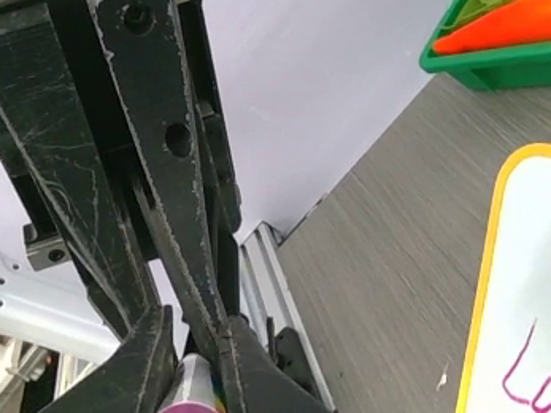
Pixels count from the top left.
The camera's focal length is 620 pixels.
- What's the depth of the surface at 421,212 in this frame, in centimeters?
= 61
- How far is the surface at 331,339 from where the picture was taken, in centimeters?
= 61
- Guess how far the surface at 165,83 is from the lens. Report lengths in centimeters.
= 17
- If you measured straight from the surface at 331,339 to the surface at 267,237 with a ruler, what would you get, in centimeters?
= 23
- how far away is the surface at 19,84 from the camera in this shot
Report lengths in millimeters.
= 158
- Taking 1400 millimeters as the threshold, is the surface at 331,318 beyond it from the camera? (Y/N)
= N
